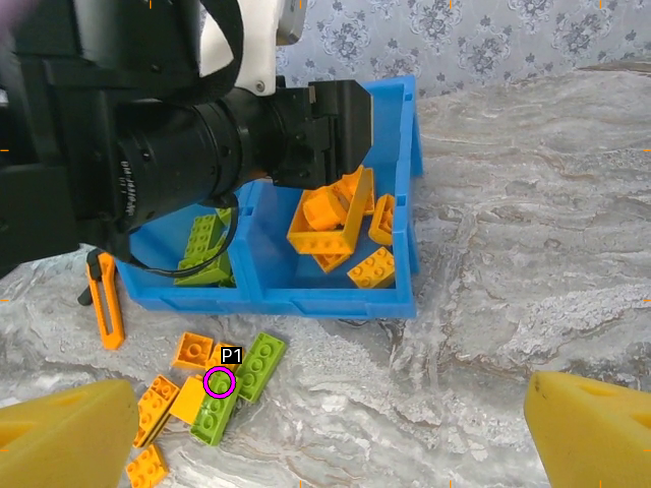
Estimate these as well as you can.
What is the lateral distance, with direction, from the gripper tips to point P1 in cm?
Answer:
left by 10.4
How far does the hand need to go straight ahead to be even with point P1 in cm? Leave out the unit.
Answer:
22.0
